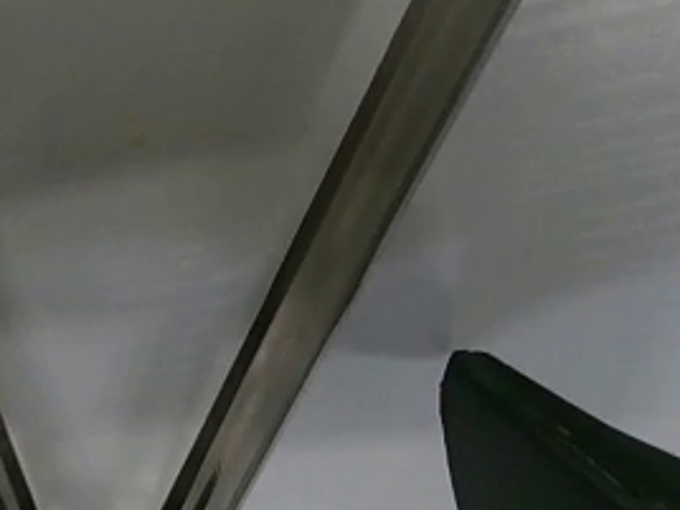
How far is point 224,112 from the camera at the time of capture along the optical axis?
0.127 meters

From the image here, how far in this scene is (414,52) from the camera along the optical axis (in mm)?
122

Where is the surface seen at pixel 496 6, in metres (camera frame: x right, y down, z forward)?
(0.018, -0.029, 0.118)

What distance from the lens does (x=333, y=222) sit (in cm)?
13.7

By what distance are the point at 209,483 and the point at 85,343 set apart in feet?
0.116

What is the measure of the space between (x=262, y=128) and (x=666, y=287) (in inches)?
2.65

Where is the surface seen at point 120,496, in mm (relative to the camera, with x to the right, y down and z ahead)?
(-38, 42, 170)

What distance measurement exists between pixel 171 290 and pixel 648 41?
72 mm

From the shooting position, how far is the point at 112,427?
0.524 feet

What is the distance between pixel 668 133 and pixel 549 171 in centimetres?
1.6

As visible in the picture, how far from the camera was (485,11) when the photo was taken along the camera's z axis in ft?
0.387

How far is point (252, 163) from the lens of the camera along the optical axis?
5.22 inches

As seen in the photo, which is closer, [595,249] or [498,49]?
[498,49]

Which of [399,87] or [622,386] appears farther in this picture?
[622,386]

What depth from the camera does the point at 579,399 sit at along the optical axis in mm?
169

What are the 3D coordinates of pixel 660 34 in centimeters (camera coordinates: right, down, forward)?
(3.9, -2.7, 12.9)

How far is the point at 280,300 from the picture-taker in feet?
0.476

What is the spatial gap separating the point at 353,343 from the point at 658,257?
0.046 metres

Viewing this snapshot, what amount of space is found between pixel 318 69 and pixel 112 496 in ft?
0.285

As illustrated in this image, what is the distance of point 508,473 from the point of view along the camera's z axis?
0.122m

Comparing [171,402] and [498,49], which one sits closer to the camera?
[498,49]
